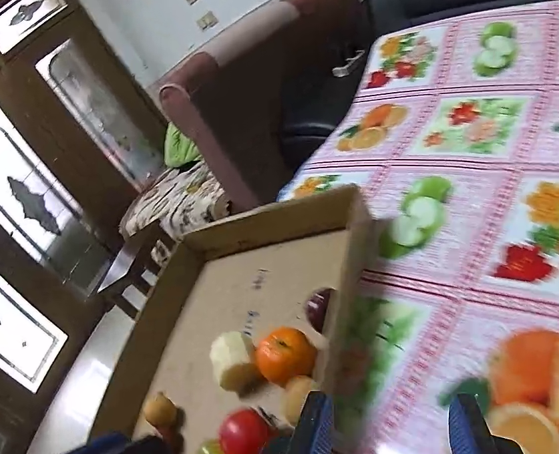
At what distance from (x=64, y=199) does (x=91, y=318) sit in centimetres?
91.0

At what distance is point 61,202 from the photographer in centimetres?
276.3

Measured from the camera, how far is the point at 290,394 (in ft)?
0.703

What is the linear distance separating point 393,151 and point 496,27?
0.205 m

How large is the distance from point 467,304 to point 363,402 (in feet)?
0.276

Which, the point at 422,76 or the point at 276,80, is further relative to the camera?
the point at 276,80

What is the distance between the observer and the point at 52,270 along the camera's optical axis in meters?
2.715

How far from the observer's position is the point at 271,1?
200.9 centimetres

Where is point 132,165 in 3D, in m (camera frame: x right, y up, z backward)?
(-1.205, 0.518, -3.177)

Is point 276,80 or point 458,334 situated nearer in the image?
point 458,334

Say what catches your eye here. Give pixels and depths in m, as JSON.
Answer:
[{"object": "tray", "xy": [189, 320], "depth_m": 0.372}]

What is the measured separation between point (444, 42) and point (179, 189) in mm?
1954

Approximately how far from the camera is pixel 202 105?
4.163ft

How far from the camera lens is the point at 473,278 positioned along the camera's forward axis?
0.229m

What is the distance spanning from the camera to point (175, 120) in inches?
53.86

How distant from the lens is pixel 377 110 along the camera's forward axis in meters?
0.464

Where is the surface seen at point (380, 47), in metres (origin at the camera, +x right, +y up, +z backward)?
(0.120, 0.245, -0.507)

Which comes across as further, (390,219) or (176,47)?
(176,47)
